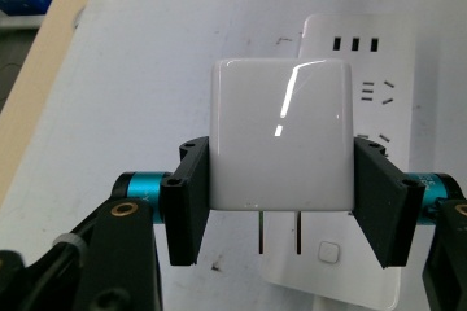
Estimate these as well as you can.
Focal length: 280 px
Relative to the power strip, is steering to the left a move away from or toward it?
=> away from
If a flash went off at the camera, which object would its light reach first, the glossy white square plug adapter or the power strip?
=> the glossy white square plug adapter
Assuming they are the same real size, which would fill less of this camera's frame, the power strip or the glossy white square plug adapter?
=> the power strip
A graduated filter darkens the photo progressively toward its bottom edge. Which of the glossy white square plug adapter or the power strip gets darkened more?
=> the power strip
